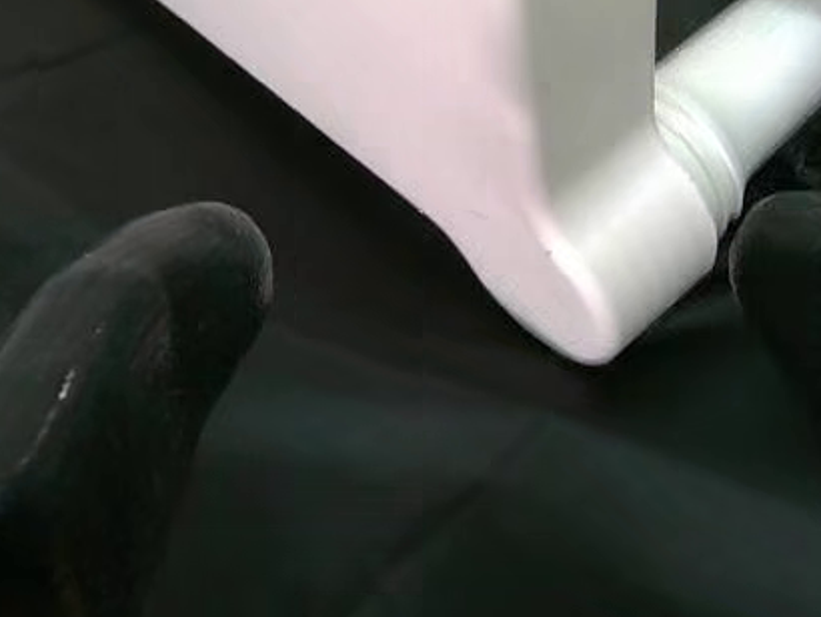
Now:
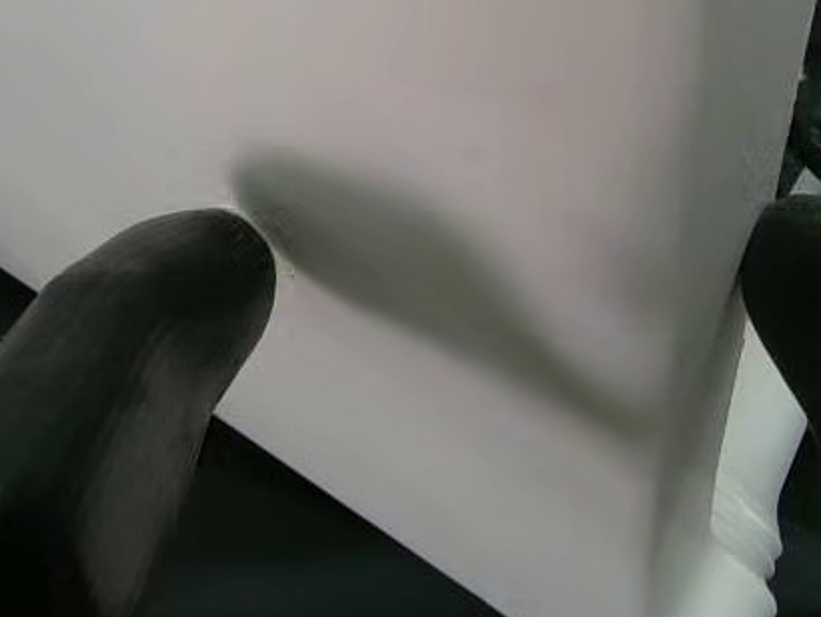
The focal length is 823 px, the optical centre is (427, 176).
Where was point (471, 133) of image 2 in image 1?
out of view
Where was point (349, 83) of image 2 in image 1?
out of view
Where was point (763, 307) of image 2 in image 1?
on the gripper
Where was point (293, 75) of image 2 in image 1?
out of view
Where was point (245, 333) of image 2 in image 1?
on the gripper
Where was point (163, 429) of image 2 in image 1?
on the gripper
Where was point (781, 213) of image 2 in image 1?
on the gripper
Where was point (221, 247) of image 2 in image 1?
on the gripper
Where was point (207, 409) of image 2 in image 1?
on the gripper
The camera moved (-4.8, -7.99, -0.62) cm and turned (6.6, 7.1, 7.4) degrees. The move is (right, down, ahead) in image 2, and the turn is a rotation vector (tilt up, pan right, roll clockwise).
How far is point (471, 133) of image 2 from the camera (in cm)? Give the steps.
Match in image 1: out of view, so can't triangulate
Depth ≈ 7.8 cm
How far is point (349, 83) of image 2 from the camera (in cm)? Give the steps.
Match in image 1: out of view, so can't triangulate
Depth ≈ 8.2 cm
